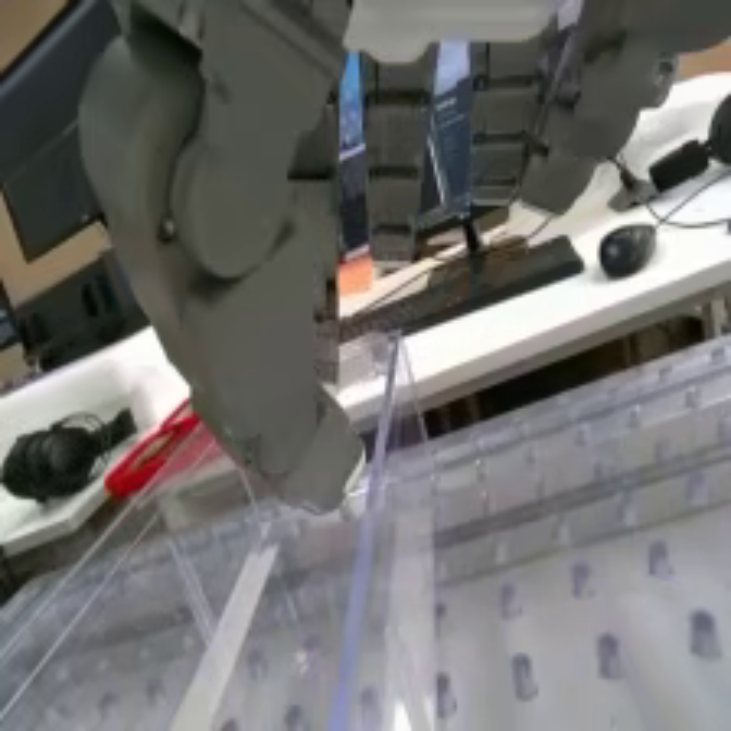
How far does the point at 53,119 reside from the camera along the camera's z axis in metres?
1.070

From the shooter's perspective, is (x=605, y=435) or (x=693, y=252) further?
(x=693, y=252)

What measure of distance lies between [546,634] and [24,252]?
1.503 metres

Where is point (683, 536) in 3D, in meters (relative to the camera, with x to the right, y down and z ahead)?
(0.106, 0.044, 0.149)

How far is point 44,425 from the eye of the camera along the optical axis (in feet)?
3.057

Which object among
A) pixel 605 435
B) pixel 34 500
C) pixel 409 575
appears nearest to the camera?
pixel 409 575

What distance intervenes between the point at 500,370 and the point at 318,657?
42.3cm

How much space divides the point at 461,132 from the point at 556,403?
0.698 m

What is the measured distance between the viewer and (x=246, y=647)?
0.180 metres

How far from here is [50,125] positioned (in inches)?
42.44

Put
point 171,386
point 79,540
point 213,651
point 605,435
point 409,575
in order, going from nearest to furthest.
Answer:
point 409,575
point 213,651
point 605,435
point 79,540
point 171,386

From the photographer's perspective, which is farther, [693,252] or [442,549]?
[693,252]

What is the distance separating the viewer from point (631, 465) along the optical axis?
188 mm

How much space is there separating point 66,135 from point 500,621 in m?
1.291

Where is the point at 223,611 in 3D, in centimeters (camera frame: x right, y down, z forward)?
(-6.5, 8.3, 19.8)

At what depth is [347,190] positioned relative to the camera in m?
0.929

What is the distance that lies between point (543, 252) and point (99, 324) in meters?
0.917

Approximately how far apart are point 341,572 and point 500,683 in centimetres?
8.6

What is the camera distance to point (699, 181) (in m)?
0.754

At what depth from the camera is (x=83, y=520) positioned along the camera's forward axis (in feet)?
2.193

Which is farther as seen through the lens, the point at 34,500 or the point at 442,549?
the point at 34,500

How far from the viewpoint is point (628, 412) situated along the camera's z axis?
8.56 inches

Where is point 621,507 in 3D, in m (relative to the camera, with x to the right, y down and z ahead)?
(0.097, 0.042, 0.171)
